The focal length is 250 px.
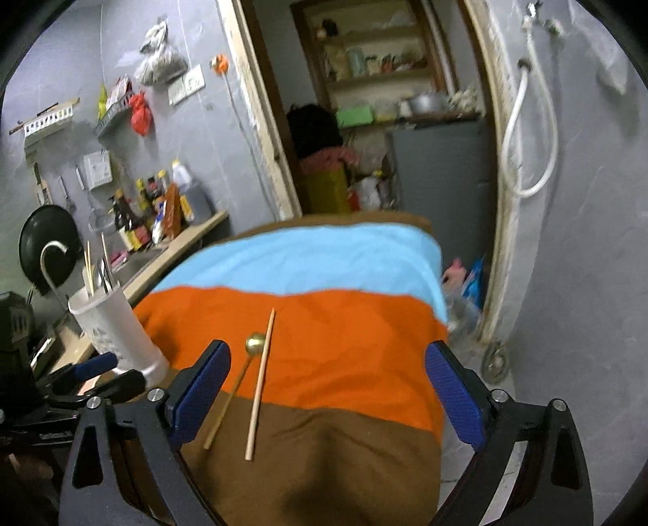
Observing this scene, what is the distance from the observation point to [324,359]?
0.774ft

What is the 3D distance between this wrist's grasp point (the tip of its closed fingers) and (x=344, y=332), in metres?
0.132

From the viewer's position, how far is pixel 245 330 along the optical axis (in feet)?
0.964

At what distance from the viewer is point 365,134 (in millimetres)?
1708

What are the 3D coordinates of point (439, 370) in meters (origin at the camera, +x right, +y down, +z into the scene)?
(0.048, 0.041, 0.091)

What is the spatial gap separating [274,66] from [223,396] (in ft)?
7.030

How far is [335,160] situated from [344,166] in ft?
0.294

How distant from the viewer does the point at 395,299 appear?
11.13 inches

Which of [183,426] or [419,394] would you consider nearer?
[183,426]

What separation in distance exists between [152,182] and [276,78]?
4.555 ft

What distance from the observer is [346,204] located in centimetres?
166.5

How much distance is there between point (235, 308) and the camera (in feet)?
1.089

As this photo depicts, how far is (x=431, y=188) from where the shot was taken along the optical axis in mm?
959

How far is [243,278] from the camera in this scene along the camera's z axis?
38.2 centimetres

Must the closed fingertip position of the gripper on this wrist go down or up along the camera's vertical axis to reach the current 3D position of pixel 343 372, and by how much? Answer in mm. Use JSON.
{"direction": "down", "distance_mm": 56}

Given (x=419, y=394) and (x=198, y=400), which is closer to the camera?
(x=198, y=400)

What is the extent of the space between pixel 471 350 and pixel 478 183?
2.441 ft

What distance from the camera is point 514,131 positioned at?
17.47 inches

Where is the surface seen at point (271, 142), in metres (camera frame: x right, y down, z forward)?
(-0.166, -0.400, 0.680)

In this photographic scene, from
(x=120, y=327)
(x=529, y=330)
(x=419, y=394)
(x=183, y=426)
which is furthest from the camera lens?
(x=529, y=330)

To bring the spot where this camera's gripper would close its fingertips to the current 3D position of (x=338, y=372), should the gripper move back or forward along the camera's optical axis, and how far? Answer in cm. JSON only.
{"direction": "forward", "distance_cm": 9.0}

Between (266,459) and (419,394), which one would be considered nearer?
(266,459)

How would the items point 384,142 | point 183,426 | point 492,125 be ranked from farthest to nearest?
point 384,142 → point 492,125 → point 183,426

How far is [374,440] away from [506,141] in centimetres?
59.5

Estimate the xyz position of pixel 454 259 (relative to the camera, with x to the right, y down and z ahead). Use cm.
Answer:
(64.2, -6.6, 113.1)

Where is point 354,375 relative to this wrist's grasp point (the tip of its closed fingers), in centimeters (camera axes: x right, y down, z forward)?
(2.5, 5.7, 8.3)

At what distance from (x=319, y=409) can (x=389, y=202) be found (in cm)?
162.4
